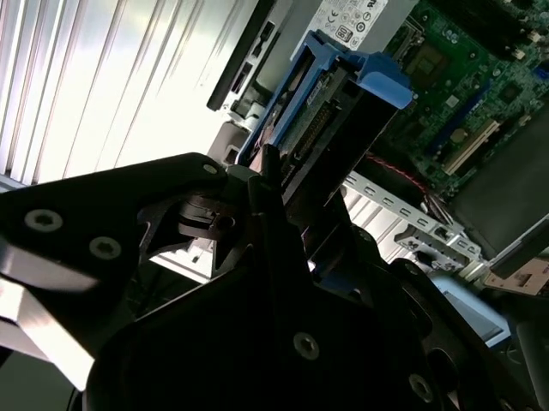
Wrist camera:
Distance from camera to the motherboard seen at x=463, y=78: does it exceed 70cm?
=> No.
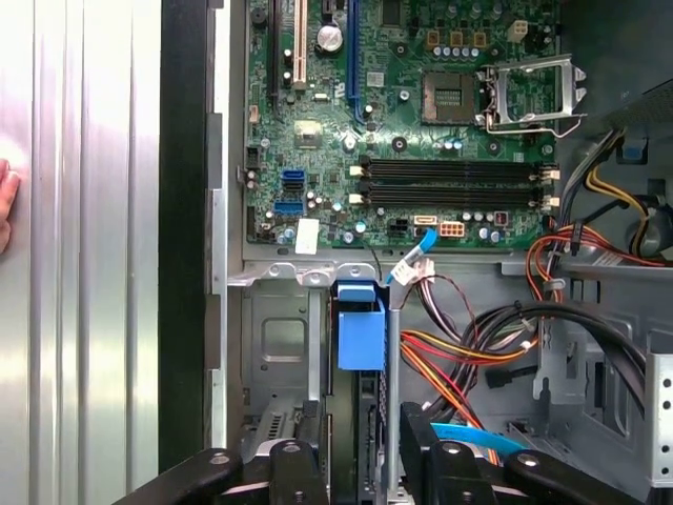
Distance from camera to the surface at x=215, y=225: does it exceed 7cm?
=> Yes.
